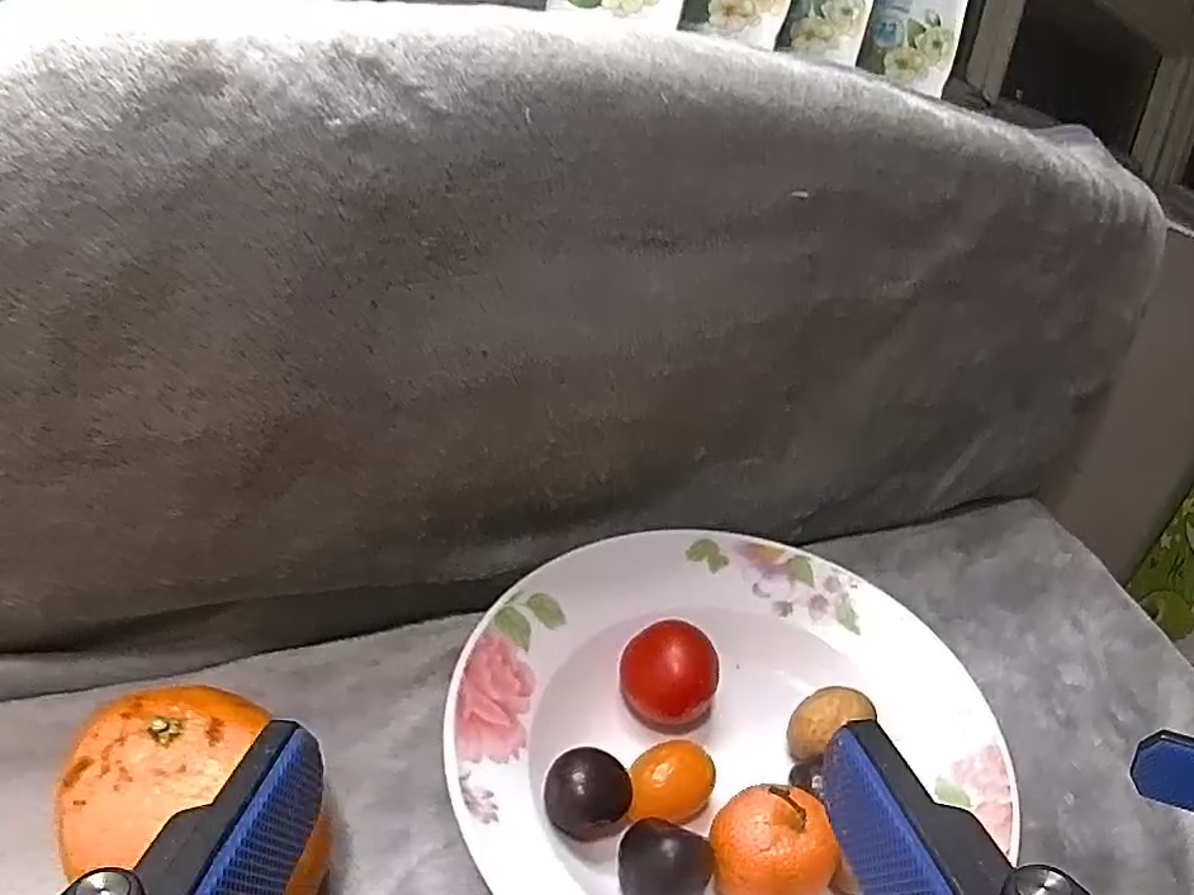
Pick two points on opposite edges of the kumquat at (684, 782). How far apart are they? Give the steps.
True size ~ 2.4 cm
Opposite edges: (630, 776), (714, 786)
Size in the image = sqrt((714 - 630)**2 + (786 - 776)**2) = 85 px
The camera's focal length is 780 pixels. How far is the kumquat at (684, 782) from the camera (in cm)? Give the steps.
Depth = focal length * true size / size in the image = 780 * 2.4 / 85 = 22.0 cm
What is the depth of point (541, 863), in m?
0.186
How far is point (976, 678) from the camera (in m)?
0.286
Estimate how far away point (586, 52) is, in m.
0.175
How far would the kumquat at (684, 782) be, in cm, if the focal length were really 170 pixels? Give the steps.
Depth = focal length * true size / size in the image = 170 * 2.4 / 85 = 4.8 cm
